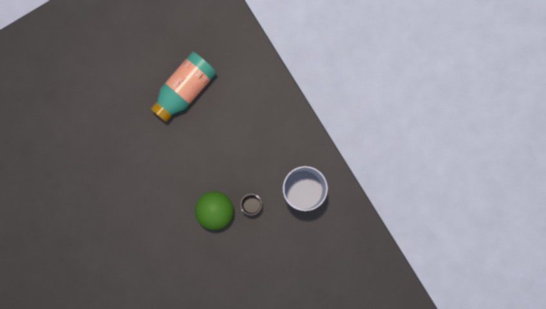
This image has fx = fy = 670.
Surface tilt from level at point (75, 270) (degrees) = 0
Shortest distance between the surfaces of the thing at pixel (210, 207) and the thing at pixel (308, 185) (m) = 0.08
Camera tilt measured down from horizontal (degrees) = 86
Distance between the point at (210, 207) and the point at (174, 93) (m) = 0.18
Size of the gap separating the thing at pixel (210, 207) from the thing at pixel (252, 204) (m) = 0.01
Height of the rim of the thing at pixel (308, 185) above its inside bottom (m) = 0.08
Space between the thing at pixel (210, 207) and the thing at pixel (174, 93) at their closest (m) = 0.12
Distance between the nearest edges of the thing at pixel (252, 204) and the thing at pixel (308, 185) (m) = 0.03
